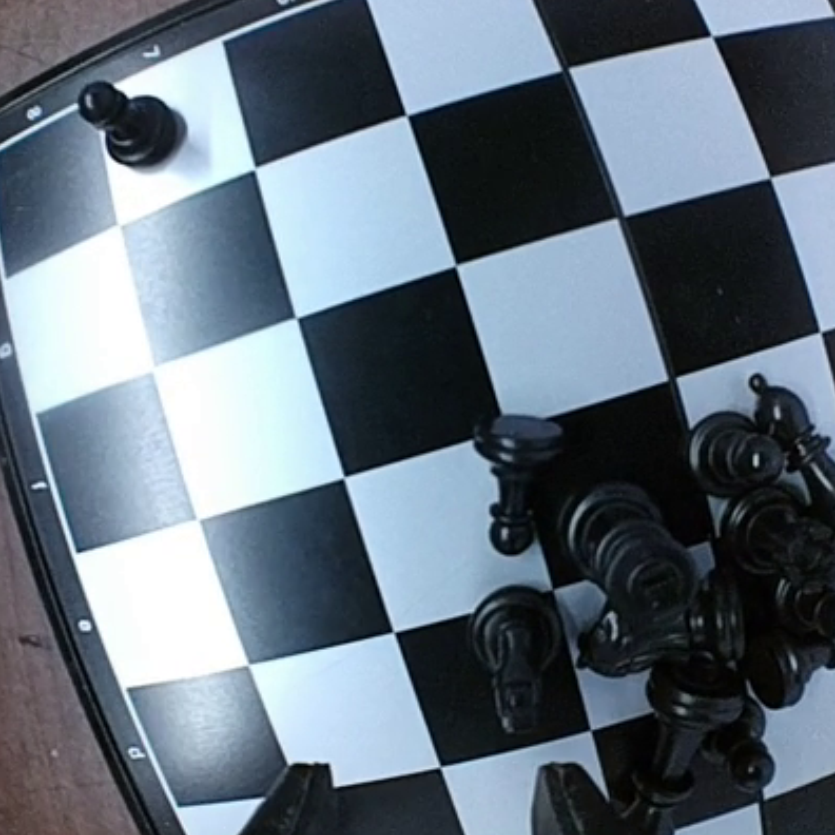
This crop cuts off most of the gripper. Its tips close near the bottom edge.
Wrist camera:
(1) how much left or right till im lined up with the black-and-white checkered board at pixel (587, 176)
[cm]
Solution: right by 2.9 centimetres
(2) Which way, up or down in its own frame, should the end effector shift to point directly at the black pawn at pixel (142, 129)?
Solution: up
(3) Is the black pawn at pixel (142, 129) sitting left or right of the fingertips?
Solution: left
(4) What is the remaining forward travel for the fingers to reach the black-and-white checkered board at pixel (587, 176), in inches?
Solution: 2.8 inches
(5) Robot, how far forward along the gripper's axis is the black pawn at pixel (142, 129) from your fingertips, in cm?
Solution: 7.7 centimetres
